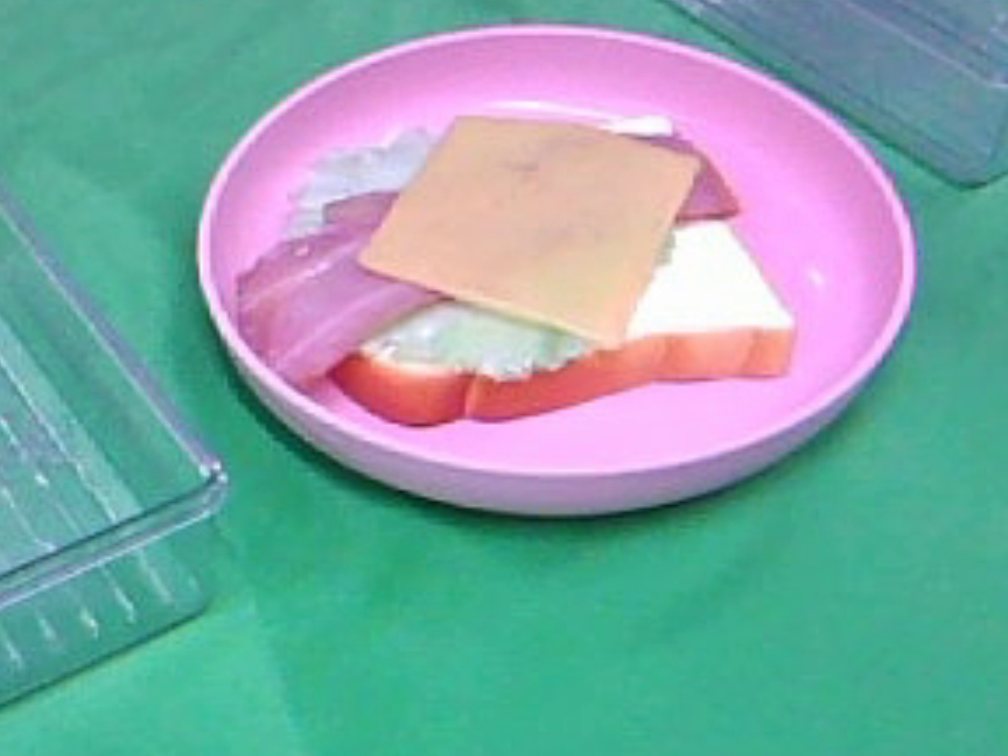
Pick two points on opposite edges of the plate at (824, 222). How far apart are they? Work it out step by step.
Physical span ≈ 20.8 cm
Edge pixels: (201, 269), (915, 269)
Apparent span = 915 - 201 = 714 px
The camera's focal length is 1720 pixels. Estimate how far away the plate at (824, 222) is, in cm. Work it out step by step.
Distance = focal length × physical span / apparent span = 1720 × 20.8 / 714 = 50.1 cm
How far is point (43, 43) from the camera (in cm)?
64.6
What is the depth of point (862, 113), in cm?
59.3
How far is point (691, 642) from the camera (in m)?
0.452
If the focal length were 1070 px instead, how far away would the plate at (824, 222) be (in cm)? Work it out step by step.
Distance = focal length × physical span / apparent span = 1070 × 20.8 / 714 = 31.2 cm
